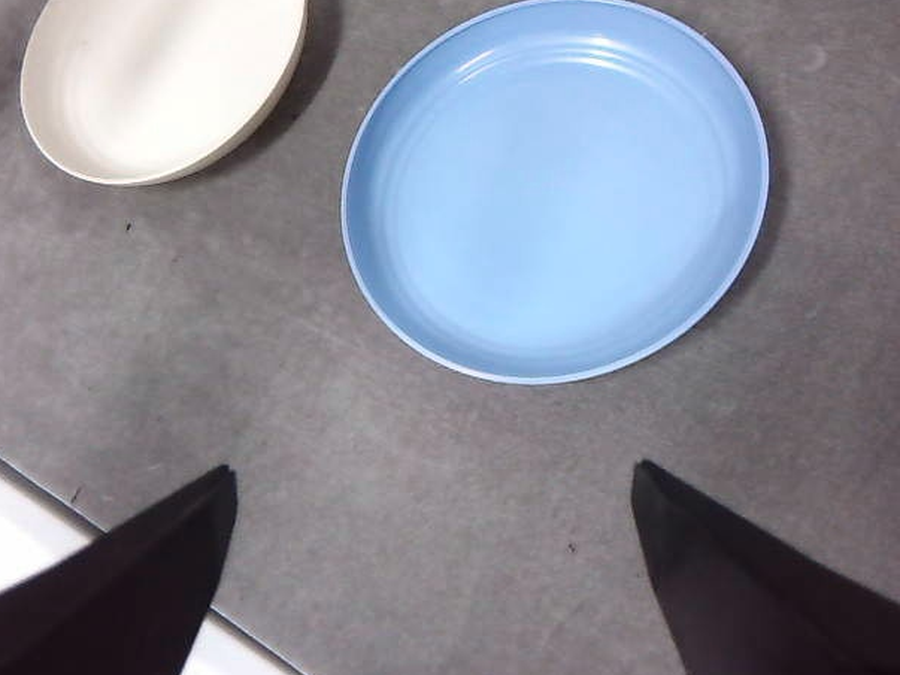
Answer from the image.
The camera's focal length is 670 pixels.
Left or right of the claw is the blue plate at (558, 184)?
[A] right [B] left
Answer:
[A]
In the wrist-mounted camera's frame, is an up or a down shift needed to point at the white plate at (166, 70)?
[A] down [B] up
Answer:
[B]
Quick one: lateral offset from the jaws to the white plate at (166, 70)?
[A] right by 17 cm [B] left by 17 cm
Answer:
[B]
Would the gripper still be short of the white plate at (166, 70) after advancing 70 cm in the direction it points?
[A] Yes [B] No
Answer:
[B]
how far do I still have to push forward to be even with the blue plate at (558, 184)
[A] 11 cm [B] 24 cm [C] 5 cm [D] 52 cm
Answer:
[B]
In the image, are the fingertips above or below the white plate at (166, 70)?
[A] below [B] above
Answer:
[A]
